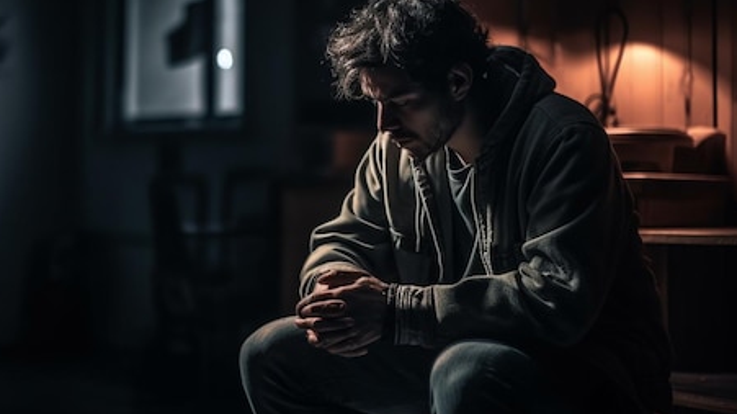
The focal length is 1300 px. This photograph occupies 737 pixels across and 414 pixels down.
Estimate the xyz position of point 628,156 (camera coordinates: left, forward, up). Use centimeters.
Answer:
(-62, 314, 12)

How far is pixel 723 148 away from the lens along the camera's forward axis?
339cm

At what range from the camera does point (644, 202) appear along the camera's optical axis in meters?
3.06

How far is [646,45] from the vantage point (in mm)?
3576

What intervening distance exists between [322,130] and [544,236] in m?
4.37

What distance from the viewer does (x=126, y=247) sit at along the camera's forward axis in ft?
24.1

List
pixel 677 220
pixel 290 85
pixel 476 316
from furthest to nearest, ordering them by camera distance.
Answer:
pixel 290 85 → pixel 677 220 → pixel 476 316

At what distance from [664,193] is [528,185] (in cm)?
103

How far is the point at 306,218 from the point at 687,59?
149cm

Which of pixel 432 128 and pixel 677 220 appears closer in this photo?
pixel 432 128

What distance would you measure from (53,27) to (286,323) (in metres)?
5.52

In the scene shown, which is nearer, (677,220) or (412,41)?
(412,41)

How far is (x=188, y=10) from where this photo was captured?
23.8 feet

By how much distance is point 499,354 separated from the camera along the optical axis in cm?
198

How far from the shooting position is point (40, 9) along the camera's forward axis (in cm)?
736

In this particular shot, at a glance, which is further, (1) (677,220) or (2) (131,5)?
(2) (131,5)

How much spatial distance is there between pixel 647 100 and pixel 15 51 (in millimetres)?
4620

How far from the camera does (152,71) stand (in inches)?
294

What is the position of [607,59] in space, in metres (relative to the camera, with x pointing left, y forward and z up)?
(-0.67, 3.66, 0.41)

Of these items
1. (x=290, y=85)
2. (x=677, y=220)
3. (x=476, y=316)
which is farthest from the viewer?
(x=290, y=85)

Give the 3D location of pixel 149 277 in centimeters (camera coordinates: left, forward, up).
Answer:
(122, 722, -39)

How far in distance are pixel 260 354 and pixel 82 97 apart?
557cm

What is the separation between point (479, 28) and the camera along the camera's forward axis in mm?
2265
